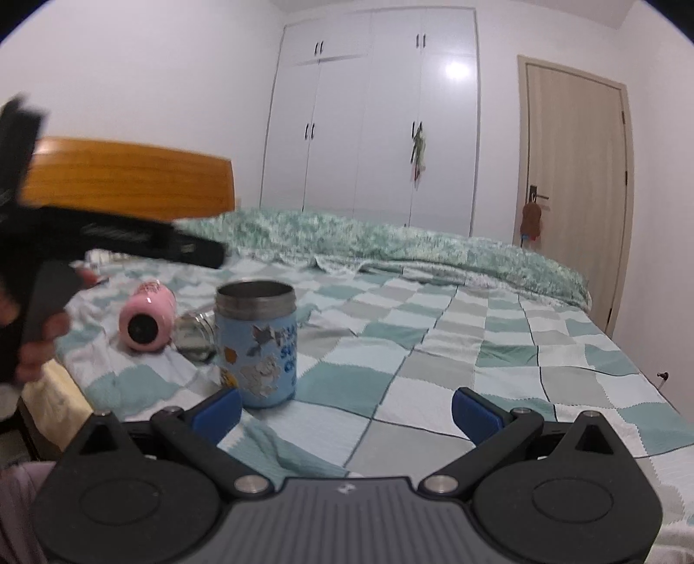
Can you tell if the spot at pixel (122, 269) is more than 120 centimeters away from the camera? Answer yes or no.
no
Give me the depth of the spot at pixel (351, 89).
204.7 centimeters
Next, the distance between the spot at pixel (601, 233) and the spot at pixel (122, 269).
260.9 centimeters
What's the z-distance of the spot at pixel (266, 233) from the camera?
128.8 centimeters
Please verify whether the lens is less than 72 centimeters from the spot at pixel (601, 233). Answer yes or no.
no
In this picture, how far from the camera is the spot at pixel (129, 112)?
122.0 centimeters
